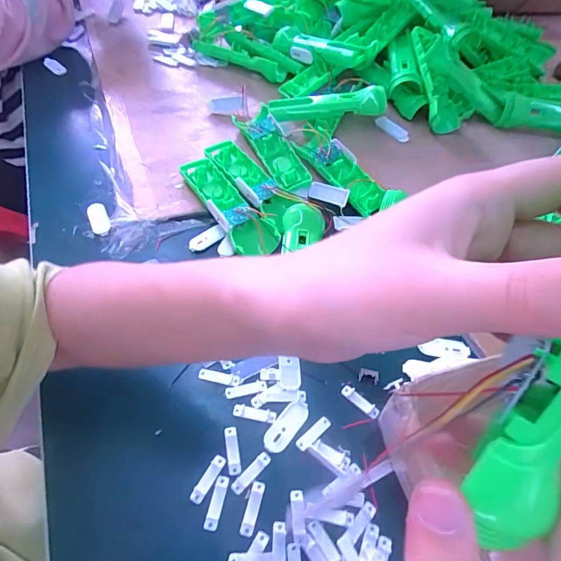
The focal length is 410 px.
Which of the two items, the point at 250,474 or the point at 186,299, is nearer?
the point at 186,299

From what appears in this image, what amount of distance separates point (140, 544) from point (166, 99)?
0.585 meters

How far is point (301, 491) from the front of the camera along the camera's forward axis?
319 millimetres

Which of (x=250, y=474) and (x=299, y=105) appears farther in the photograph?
(x=299, y=105)

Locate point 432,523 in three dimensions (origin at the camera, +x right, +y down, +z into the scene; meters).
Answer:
(0.045, 0.071, 0.119)

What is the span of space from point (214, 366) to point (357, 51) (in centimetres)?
51.6

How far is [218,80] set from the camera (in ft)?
2.226

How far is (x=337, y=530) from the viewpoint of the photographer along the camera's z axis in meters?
0.303

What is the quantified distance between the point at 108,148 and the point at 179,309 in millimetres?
447

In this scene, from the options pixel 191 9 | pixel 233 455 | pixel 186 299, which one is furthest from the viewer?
pixel 191 9

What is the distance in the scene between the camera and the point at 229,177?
19.88 inches

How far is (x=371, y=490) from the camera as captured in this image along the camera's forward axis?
12.80 inches

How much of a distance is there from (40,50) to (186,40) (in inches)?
9.43

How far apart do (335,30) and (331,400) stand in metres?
0.664

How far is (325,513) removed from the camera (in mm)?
311

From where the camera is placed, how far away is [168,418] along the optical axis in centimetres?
34.3

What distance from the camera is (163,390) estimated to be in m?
0.358

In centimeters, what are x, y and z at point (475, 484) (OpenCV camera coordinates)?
(5.9, 6.2, 12.3)

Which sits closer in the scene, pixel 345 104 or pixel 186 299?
pixel 186 299

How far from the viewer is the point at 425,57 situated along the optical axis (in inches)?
24.59

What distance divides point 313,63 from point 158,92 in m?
0.250

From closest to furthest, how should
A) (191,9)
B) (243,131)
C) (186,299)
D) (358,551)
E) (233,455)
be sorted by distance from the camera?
1. (186,299)
2. (358,551)
3. (233,455)
4. (243,131)
5. (191,9)

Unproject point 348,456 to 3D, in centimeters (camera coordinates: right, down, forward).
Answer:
(5.6, 14.7, 33.7)
